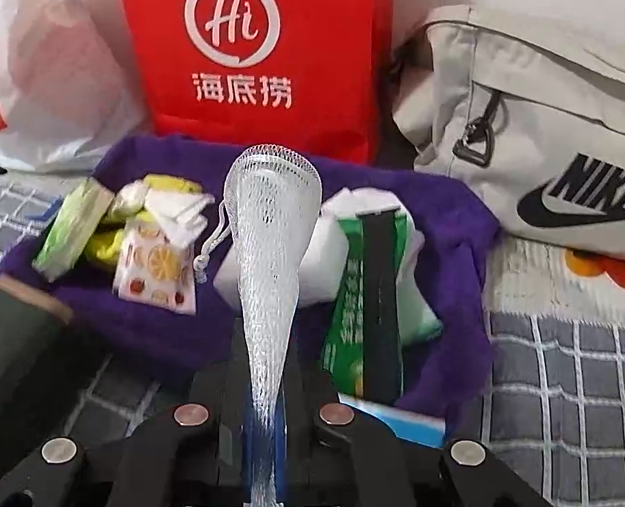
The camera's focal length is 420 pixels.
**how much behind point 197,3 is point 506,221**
4.4 cm.

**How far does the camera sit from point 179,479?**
6.5 cm.

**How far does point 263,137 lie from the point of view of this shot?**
37.2 cm.

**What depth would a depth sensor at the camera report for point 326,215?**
27.4 cm.

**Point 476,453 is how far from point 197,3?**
34.8 cm.

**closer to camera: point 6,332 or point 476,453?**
Point 476,453.

